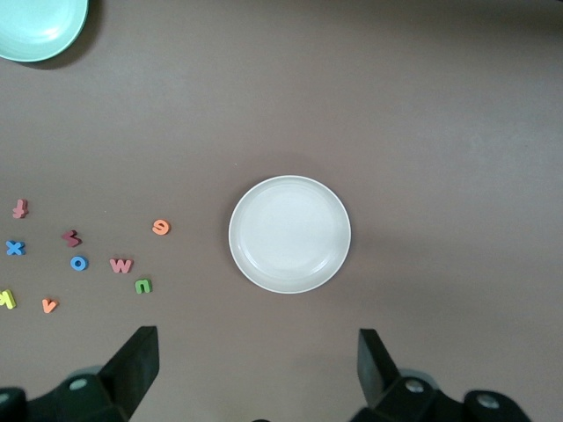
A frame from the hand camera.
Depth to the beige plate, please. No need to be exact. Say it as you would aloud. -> fifty-seven centimetres
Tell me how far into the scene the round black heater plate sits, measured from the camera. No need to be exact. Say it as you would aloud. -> not in the image
